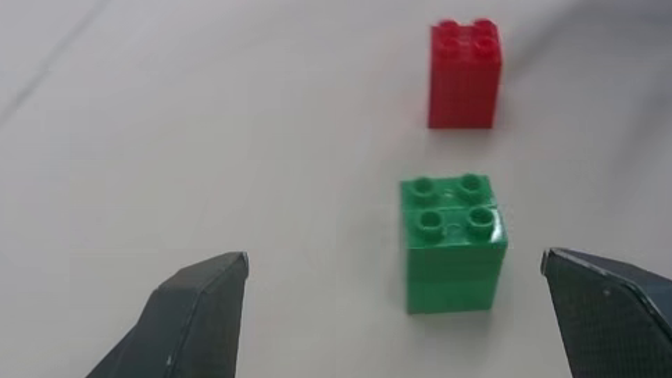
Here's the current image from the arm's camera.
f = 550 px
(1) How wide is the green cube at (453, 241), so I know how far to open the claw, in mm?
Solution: 32 mm
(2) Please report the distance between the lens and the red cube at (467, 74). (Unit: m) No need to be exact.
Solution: 0.23 m
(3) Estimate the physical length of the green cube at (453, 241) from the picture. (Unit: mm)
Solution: 47 mm
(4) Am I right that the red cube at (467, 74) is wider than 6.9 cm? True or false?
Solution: false
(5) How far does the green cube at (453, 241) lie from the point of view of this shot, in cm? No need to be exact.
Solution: 17 cm
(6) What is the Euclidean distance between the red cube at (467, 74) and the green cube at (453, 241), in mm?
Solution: 97 mm
